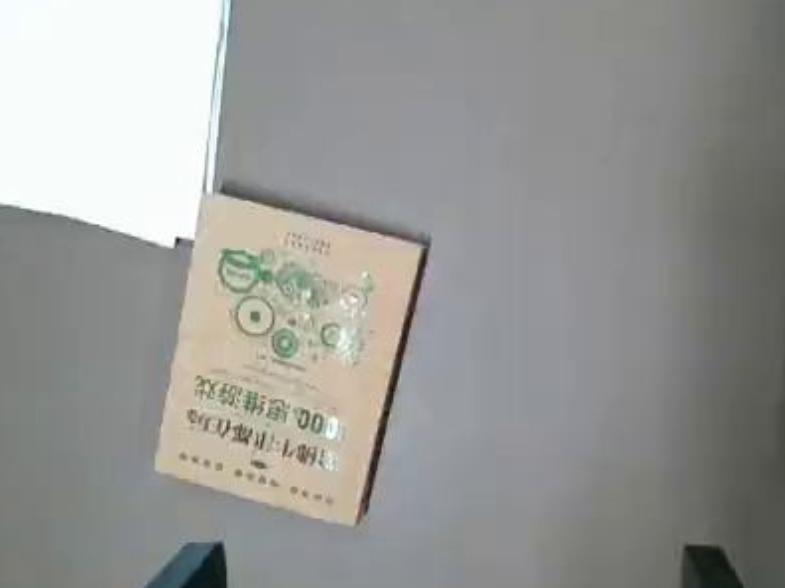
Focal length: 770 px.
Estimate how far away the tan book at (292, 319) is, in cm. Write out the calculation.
Real span ≈ 23.1 cm
Endpoints: (252, 497), (315, 220)
Span in the image = √((315 - 252)² + (497 - 220)²) = 284 px
Depth = focal length · real span / span in the image = 770 · 23.1 / 284 = 62.6 cm
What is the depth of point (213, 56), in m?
0.58
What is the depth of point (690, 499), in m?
0.60
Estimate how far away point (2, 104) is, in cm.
60.0
